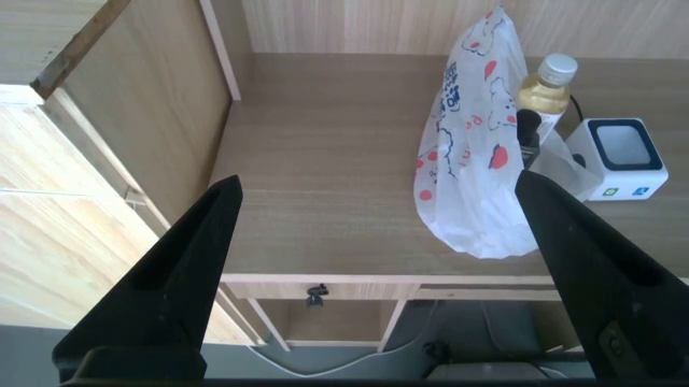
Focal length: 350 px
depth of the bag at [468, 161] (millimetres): 447
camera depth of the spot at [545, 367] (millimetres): 1052
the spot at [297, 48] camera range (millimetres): 707
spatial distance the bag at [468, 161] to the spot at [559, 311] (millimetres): 800
